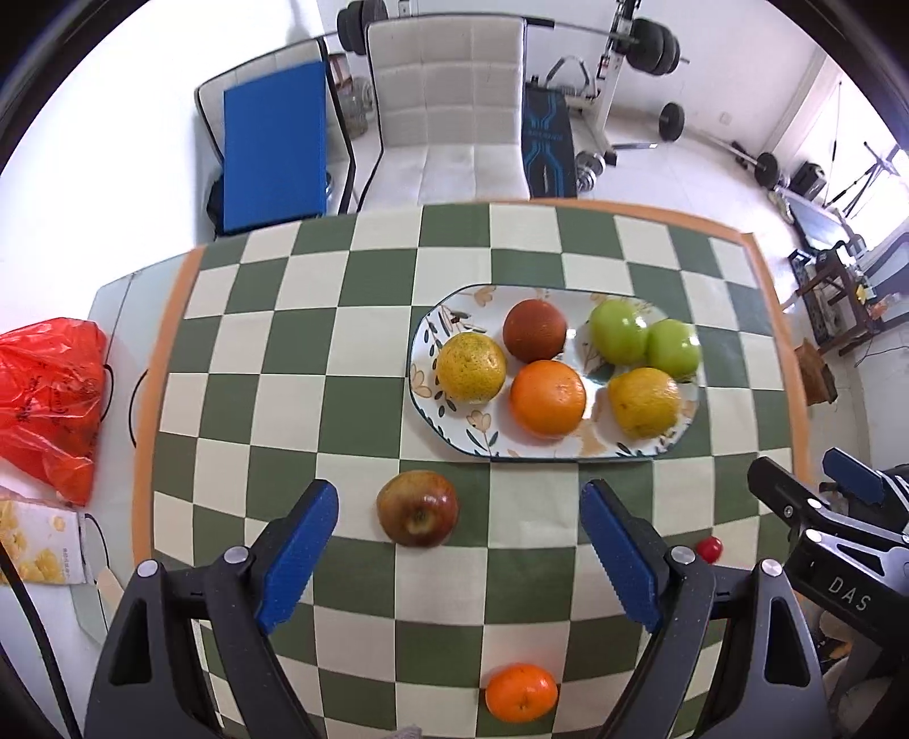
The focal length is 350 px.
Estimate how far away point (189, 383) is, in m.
0.33
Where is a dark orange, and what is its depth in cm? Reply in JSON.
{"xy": [547, 398], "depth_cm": 25.8}
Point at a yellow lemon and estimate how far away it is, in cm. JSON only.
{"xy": [645, 398], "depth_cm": 25.0}
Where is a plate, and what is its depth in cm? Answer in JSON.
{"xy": [484, 430], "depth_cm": 29.8}
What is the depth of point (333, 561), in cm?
27.8
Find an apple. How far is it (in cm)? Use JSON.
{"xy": [418, 506], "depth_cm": 23.8}
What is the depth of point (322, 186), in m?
0.72
